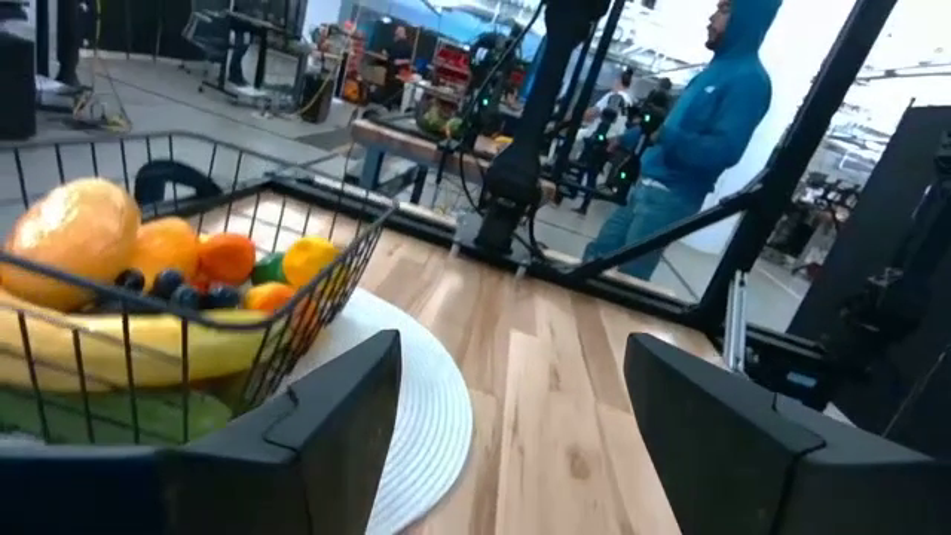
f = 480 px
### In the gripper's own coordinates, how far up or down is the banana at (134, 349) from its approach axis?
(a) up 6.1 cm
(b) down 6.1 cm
(b)

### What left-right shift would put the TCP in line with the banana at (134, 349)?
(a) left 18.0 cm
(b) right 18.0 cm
(a)

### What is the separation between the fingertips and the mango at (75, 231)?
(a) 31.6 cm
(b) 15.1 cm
(a)

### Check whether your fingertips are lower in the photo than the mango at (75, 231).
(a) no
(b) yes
(b)

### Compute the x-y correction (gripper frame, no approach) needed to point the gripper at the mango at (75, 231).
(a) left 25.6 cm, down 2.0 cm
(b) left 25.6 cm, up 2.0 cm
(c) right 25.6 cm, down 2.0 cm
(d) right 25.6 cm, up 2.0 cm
(a)

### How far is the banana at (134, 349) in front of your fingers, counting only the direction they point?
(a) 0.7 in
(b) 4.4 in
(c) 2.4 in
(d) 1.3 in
(b)

